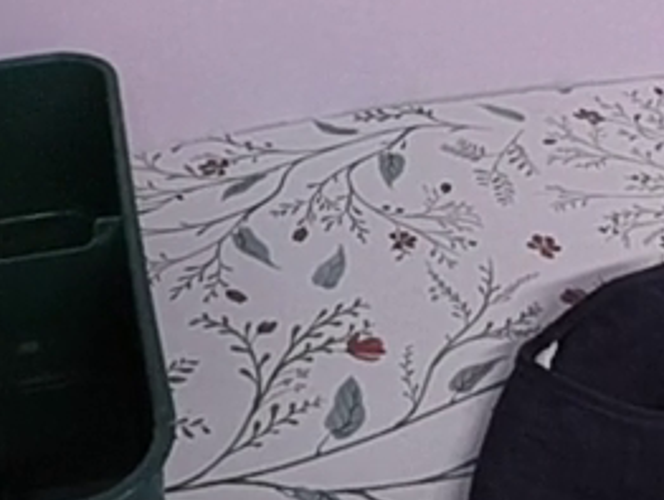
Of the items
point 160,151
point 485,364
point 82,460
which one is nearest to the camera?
point 82,460

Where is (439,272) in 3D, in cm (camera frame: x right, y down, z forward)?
(5.0, 1.1, 39.7)

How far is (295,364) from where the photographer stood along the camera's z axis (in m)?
0.348

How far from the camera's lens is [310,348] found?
1.164 feet

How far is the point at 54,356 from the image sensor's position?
1.029ft

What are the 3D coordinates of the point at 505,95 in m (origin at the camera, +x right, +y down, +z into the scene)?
(0.108, -0.099, 0.535)

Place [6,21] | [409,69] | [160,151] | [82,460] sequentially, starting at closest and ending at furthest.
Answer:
[82,460]
[6,21]
[160,151]
[409,69]

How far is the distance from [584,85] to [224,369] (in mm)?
339

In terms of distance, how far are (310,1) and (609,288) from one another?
0.217 metres

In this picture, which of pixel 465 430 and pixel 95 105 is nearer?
pixel 465 430

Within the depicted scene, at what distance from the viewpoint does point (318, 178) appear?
448 millimetres

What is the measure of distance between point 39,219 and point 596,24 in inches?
14.15

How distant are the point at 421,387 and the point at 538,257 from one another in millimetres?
107

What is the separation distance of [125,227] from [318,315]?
0.119 metres

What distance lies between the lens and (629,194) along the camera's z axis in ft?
1.512

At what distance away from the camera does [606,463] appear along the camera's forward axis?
29.8 cm

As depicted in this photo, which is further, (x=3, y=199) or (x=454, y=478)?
(x=3, y=199)

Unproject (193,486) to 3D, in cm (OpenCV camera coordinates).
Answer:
(-5.1, 8.3, 29.9)

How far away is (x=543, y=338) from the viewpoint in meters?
0.349

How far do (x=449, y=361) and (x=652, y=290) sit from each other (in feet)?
0.299

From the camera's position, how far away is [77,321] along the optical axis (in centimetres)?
30.6

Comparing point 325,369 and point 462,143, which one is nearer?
point 325,369

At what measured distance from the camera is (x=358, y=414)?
0.330 m
